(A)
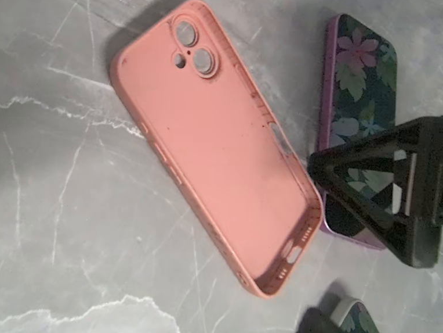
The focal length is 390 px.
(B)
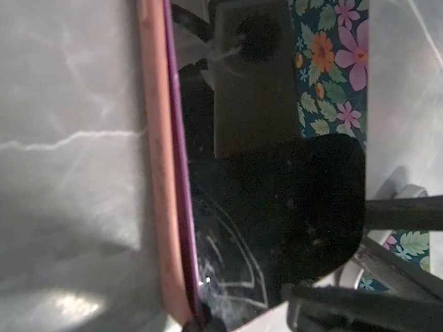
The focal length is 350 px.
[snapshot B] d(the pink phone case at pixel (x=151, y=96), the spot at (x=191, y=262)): 0.04 m
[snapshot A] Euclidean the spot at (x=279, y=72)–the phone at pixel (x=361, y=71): 0.07 m
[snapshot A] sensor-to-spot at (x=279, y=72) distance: 0.27 m
